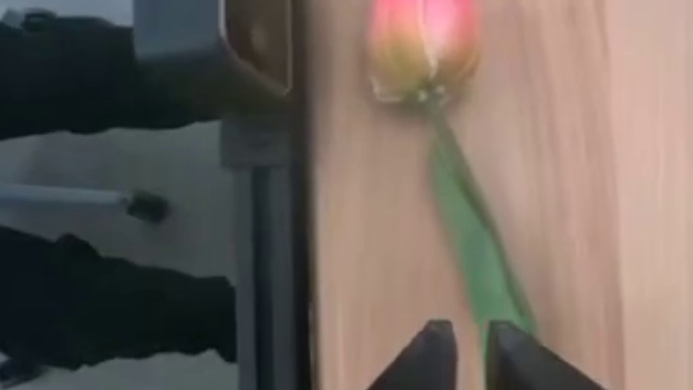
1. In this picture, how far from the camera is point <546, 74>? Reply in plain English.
19.5 centimeters, roughly.
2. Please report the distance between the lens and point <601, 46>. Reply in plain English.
Its depth is about 19.2 centimeters.
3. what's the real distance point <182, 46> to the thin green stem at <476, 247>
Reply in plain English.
It comes to 9.9 centimeters.
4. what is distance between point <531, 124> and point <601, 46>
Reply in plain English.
Straight line: 3.3 centimeters.
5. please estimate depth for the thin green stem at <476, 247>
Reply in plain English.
That's 18.6 centimeters.
